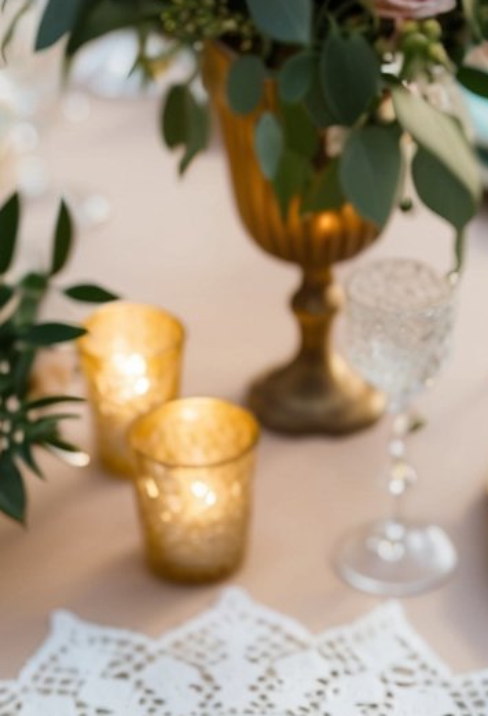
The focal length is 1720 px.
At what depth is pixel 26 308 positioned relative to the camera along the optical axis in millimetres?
1168

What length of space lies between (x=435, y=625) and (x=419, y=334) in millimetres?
191

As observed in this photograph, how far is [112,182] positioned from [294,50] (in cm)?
55

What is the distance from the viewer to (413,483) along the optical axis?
1.26 m

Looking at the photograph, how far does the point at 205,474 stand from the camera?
3.66 feet

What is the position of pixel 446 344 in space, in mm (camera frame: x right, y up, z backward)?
(135, 9, -1150)

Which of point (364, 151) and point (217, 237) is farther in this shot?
point (217, 237)

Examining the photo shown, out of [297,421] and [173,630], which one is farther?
[297,421]

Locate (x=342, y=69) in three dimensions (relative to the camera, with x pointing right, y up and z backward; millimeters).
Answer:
(62, 181, -1088)

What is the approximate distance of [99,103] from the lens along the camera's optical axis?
1831mm

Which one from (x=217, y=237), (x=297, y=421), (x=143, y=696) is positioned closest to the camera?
(x=143, y=696)

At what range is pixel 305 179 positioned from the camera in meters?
1.18

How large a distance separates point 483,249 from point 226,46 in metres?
0.45

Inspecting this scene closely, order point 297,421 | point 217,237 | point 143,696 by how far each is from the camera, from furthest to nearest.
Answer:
1. point 217,237
2. point 297,421
3. point 143,696

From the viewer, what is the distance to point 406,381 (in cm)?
116

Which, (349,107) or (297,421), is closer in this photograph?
(349,107)

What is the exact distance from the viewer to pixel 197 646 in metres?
1.10

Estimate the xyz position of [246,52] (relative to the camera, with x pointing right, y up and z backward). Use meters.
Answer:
(0.00, 0.21, -1.18)

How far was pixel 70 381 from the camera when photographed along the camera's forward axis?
1.34 metres

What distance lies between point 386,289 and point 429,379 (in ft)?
0.23

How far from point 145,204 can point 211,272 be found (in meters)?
0.14

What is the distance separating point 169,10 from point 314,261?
244mm

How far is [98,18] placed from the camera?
3.92ft
